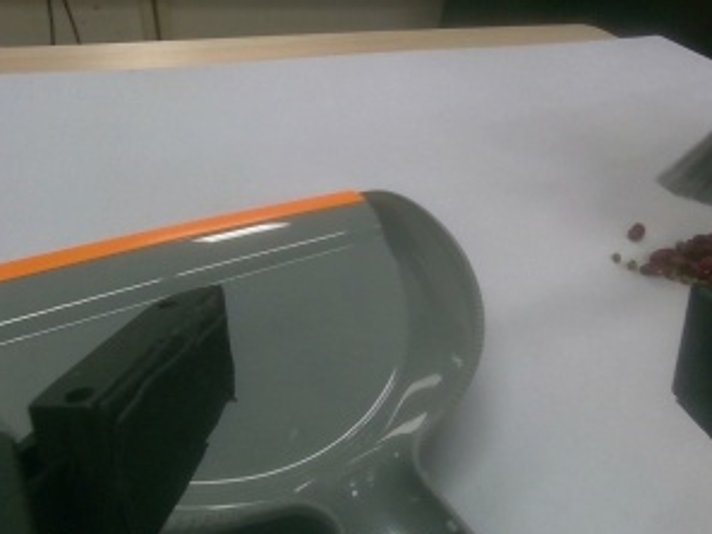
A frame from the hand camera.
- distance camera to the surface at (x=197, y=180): 0.27 m
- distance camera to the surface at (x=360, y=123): 0.34 m
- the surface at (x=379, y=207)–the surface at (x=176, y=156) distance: 0.12 m
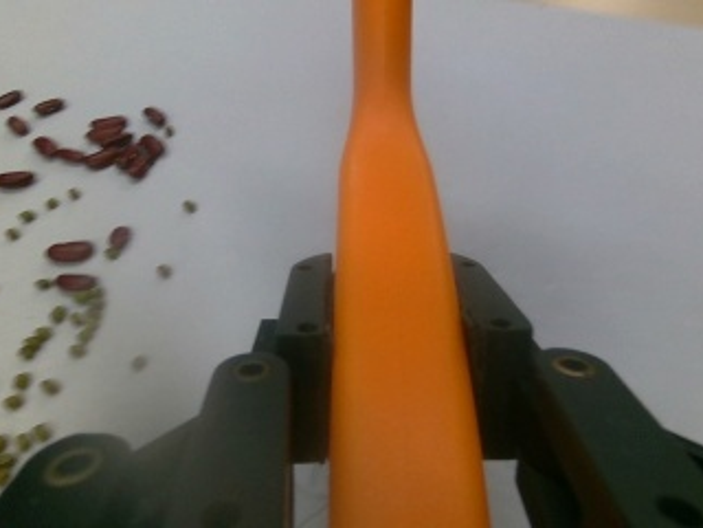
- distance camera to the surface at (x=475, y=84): 0.25 m
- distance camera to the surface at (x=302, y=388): 0.08 m
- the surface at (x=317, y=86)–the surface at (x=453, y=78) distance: 0.07 m
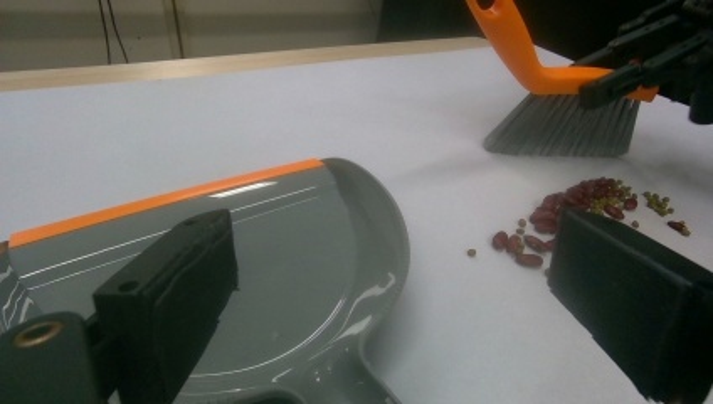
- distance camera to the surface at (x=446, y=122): 0.35 m
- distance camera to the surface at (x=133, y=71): 0.39 m
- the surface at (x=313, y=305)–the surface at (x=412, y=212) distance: 0.10 m
